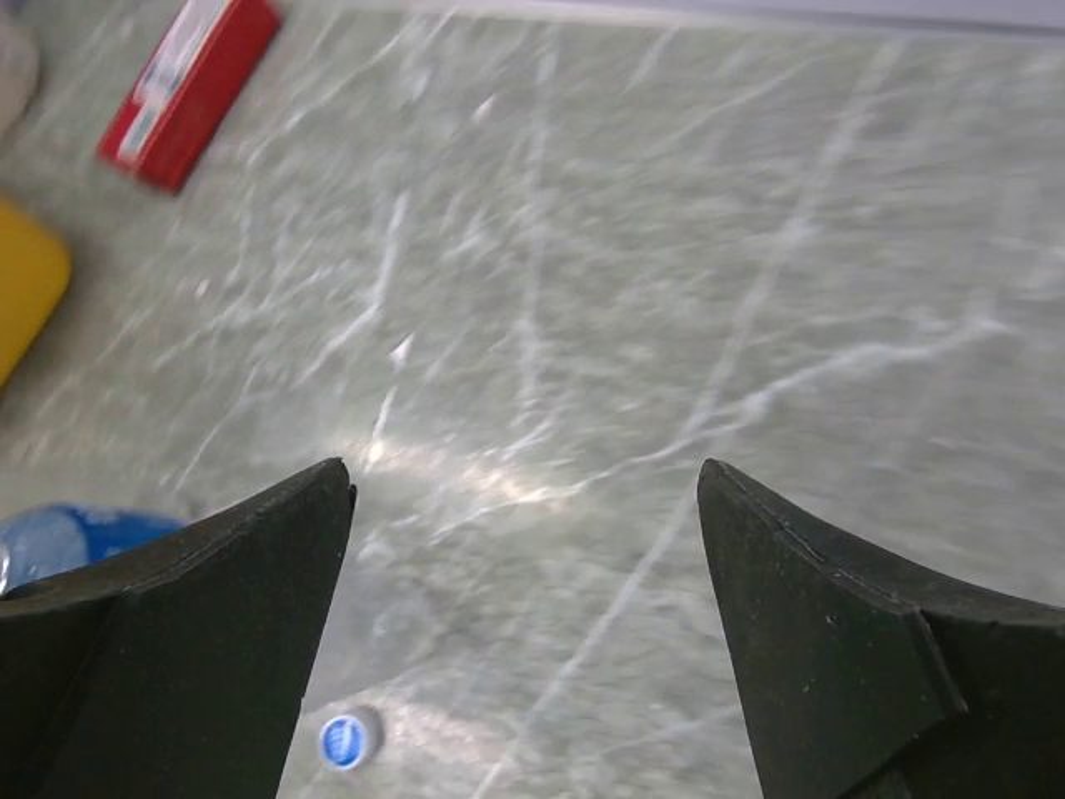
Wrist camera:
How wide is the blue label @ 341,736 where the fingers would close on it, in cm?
2.6 cm
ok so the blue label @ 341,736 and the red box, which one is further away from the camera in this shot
The red box
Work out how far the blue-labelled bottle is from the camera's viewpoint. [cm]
26.3 cm
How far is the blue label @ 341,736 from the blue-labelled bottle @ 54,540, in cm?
19.5 cm
